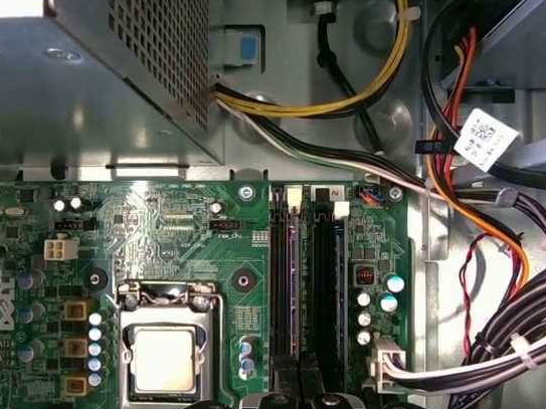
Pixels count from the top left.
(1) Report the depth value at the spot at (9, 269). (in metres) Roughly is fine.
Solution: Close to 0.20 m.
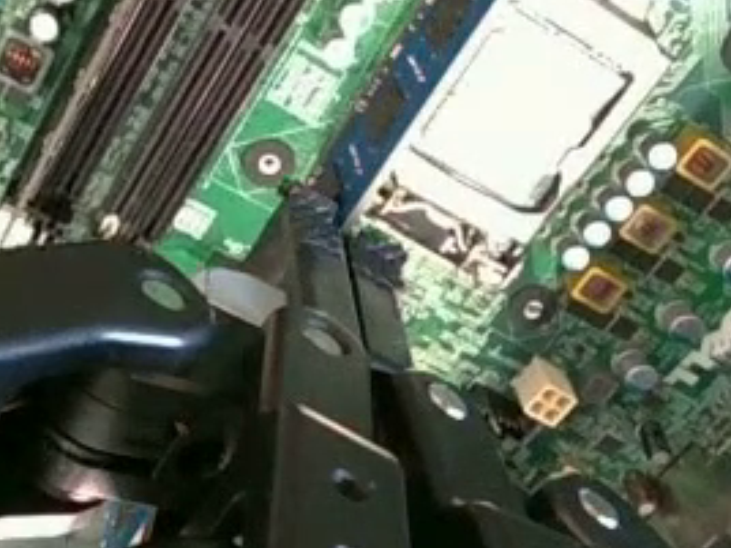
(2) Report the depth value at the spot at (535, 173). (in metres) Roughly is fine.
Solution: Close to 0.24 m.
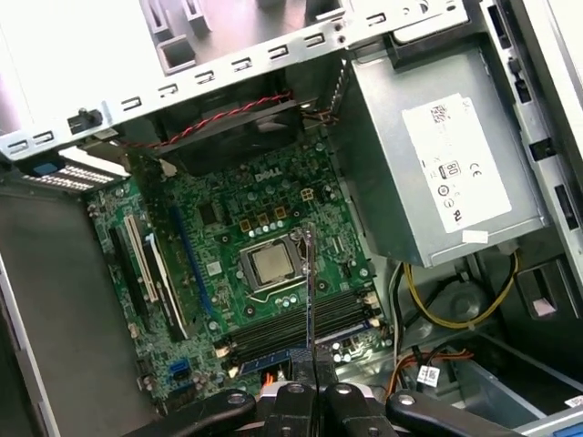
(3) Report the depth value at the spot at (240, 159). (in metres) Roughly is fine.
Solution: Close to 0.31 m.
